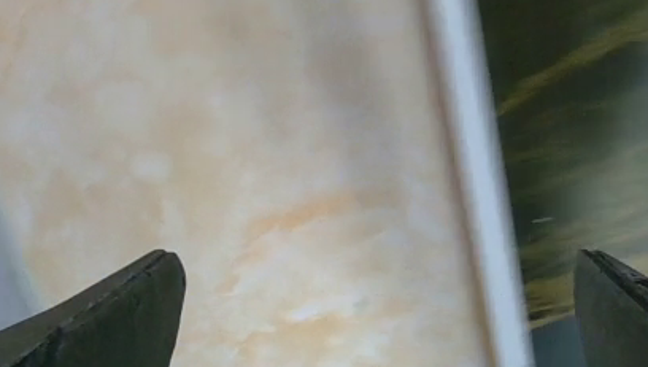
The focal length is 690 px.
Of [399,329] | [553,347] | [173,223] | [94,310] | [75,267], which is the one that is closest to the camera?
[94,310]

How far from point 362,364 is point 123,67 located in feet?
0.55

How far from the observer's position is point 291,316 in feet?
1.02

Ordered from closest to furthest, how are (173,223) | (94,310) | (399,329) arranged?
(94,310), (399,329), (173,223)

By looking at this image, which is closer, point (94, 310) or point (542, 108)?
point (94, 310)

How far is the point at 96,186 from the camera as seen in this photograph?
324 millimetres

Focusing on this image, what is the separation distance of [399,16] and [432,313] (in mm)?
123

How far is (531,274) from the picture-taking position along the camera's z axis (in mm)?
266

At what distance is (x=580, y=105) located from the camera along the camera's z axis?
24.3 centimetres

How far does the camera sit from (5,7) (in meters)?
0.31

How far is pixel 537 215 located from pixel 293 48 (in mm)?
116

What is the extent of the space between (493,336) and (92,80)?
0.671 ft

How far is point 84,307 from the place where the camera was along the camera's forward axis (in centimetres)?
10.6

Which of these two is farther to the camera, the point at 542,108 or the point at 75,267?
the point at 75,267

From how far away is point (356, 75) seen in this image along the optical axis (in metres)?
0.27

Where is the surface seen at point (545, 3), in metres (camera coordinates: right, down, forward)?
(0.079, -0.064, 0.238)

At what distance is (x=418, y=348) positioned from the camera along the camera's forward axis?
0.29 meters

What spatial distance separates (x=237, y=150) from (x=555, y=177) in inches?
5.16

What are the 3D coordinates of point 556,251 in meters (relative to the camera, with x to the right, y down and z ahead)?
(0.090, 0.026, 0.261)

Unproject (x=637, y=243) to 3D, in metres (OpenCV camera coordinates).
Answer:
(0.118, 0.023, 0.250)

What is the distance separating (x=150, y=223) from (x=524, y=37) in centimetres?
18.4

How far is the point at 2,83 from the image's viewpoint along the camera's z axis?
1.066 ft

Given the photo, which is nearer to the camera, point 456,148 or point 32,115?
point 456,148
